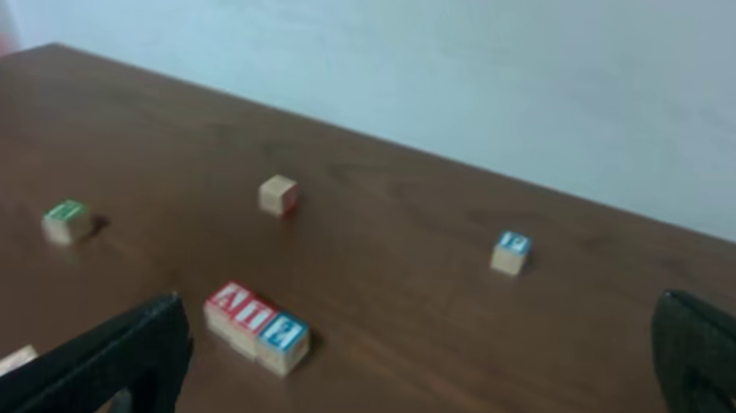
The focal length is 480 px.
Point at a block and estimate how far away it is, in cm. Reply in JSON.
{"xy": [513, 246], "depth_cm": 49.3}
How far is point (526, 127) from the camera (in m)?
0.653
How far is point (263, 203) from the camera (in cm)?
55.4
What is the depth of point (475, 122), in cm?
68.3
